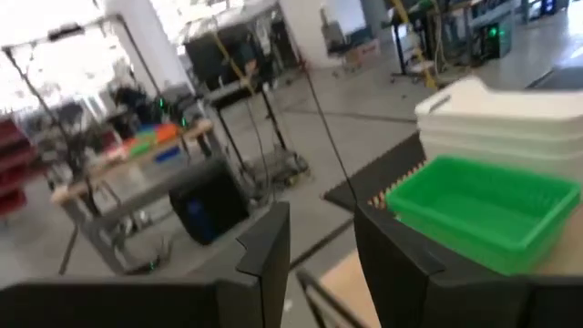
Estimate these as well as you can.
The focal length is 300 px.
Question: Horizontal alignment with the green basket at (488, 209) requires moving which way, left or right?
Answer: Right.

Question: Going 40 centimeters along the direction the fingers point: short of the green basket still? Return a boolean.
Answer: False

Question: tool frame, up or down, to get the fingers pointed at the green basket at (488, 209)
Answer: Down.

